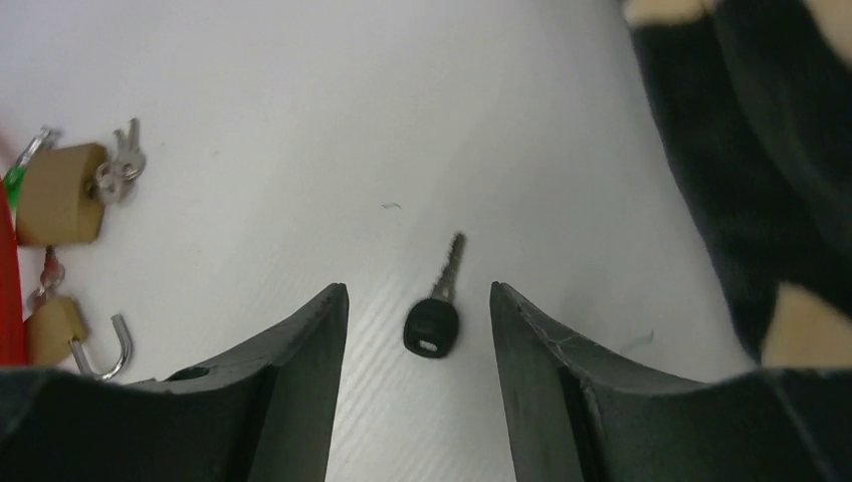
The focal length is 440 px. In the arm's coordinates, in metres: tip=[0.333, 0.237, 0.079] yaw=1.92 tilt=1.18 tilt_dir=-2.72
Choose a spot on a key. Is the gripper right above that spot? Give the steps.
Key: at (434, 319)
Where the gripper would land: (446, 314)
Error right in the picture ≈ -0.006 m
Error up in the picture ≈ -0.002 m
Picture right, in the arm's axes = (cos(yaw), sin(yaw)) = (cos(1.92), sin(1.92)) = (-0.342, 0.940)
Picture up, in the arm's axes = (-sin(yaw), cos(yaw)) = (-0.940, -0.342)
Move = error right · picture right + error up · picture up = -0.006 · (-0.342, 0.940) + (-0.002) · (-0.940, -0.342) = (0.004, -0.005) m
Goal = tip + move = (0.333, 0.237) + (0.004, -0.005) = (0.337, 0.232) m
Distance to move = √(0.004² + (-0.005)²) = 0.006 m
Lined up (within 0.02 m)? 0.006 < 0.02, so yes
